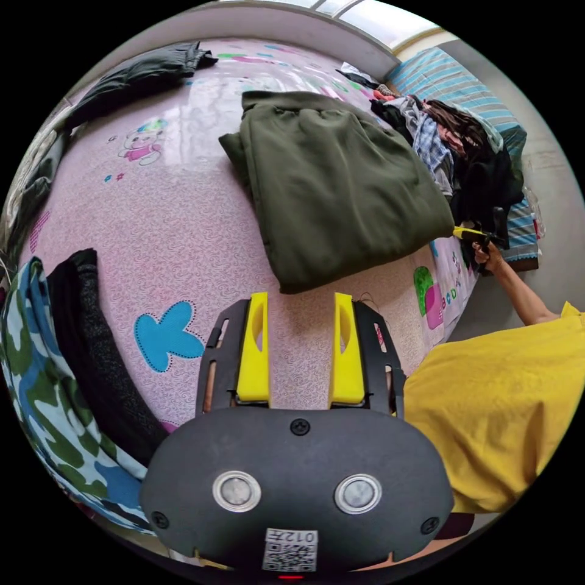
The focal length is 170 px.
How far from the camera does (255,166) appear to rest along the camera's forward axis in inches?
6.48

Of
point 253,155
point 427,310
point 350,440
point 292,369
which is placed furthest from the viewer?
point 427,310

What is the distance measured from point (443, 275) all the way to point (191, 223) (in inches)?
27.32

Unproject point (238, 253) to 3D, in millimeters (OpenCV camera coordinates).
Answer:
(-71, -57, 208)

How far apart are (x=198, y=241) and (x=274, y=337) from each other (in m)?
0.158

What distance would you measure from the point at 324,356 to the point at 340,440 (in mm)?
209

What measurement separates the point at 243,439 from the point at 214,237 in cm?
21.3

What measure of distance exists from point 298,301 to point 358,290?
112 mm

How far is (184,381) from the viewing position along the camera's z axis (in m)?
0.169

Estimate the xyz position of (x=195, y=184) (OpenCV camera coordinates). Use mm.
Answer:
(-137, -156, 183)

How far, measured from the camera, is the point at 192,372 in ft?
0.576

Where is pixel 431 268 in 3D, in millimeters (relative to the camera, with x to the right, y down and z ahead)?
(402, -85, 400)

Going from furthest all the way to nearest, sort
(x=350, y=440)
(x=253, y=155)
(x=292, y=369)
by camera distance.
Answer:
(x=292, y=369) > (x=253, y=155) > (x=350, y=440)

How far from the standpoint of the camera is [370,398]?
59mm

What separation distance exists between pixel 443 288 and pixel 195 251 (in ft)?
2.186

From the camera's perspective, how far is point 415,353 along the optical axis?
1.109ft

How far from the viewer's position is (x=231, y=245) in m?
0.204

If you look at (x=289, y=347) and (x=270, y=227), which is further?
(x=289, y=347)

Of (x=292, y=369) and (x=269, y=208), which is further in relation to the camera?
(x=292, y=369)

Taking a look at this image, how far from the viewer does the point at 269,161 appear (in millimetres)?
162

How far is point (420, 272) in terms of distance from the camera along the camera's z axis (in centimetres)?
36.8

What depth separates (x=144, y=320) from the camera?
15.6 cm

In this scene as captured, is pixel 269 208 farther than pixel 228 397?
Yes
